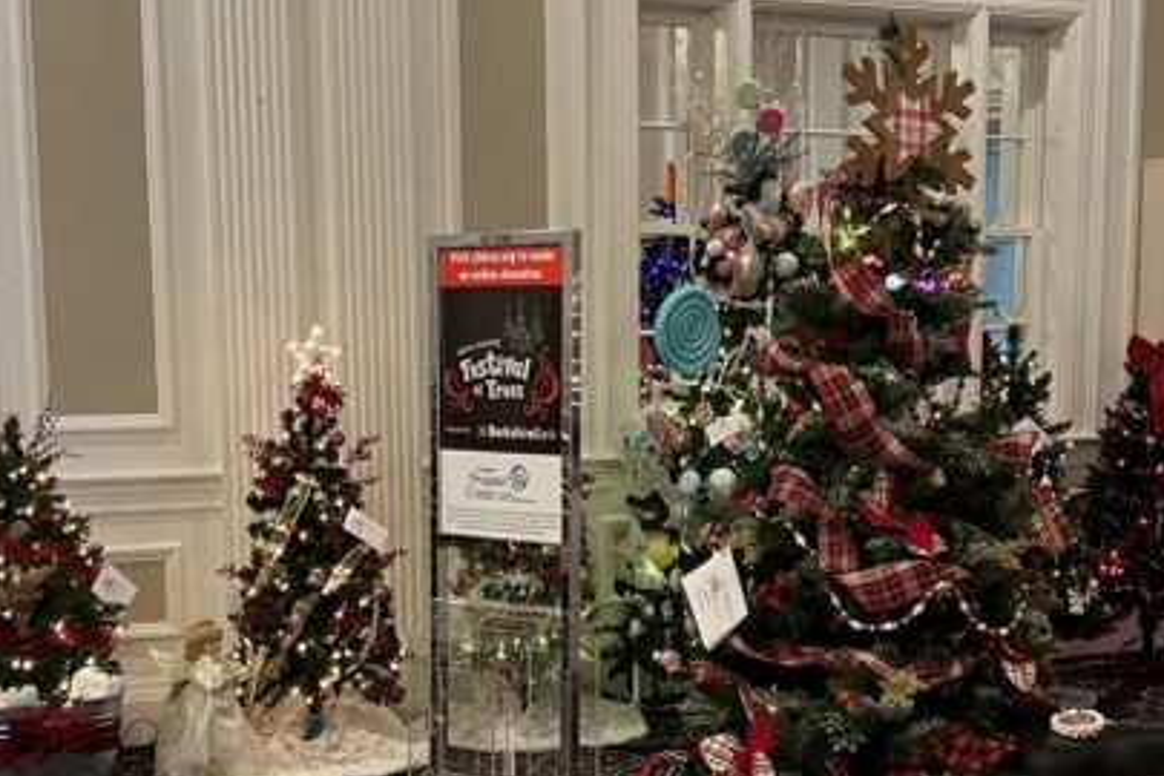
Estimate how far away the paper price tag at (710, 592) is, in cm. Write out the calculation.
Endpoints: (700, 562), (723, 644)
Real size ≈ 12.8 cm
Size in pixels = √((723 - 700)² + (644 - 562)²) = 85 px
Focal length ≈ 2210 px
Distance = focal length × real size / size in pixels = 2210 × 12.8 / 85 = 332.8 cm
